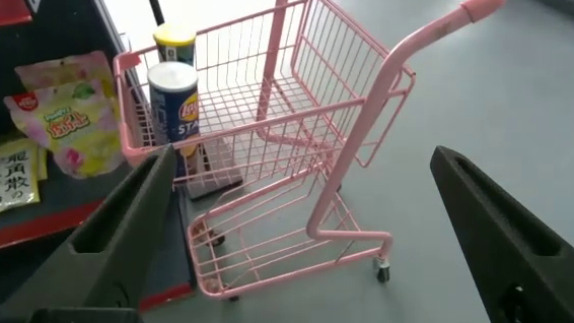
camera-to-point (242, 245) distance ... 1.156 m.
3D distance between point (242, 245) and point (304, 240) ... 0.219 m.
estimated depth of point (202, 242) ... 1.088 m.
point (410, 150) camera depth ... 1.473 m.
